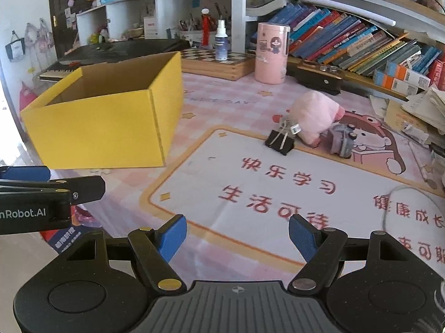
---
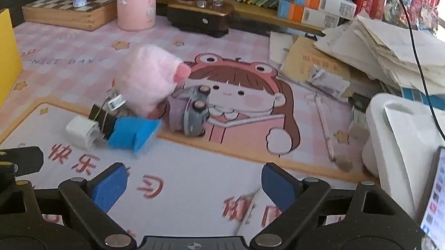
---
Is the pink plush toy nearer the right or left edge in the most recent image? left
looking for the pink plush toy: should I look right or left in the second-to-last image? right
